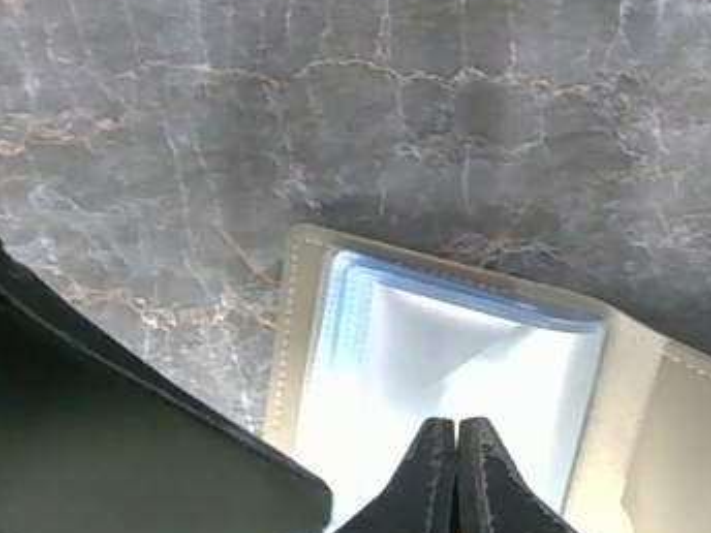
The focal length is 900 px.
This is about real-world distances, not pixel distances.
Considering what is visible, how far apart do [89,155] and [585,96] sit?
13.6 cm

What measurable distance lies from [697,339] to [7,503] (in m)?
0.148

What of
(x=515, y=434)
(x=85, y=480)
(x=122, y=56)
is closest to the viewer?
(x=85, y=480)

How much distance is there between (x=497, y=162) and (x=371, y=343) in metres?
0.057

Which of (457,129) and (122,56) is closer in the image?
(457,129)

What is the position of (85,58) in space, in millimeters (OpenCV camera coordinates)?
(-70, -54, 249)

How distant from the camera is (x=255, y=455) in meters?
0.174

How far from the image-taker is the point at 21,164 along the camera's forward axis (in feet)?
0.871

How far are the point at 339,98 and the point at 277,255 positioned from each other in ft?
0.146

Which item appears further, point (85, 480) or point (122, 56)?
point (122, 56)

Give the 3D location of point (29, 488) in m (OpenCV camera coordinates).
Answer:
(-0.059, 0.041, 0.169)

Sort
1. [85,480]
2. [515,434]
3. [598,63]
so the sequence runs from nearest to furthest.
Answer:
[85,480] → [598,63] → [515,434]

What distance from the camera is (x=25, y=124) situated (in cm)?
26.2

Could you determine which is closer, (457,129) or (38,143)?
(457,129)

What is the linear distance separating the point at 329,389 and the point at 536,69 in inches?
3.79

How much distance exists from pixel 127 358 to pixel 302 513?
47mm

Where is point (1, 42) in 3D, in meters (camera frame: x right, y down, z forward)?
(-0.094, -0.060, 0.259)

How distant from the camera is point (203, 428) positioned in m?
0.169

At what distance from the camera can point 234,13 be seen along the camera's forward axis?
9.02 inches

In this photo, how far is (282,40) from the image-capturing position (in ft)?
0.739

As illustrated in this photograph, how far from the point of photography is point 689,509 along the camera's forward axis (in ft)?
0.631

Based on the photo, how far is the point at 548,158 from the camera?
20.4 cm

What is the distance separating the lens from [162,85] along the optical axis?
24.2 centimetres
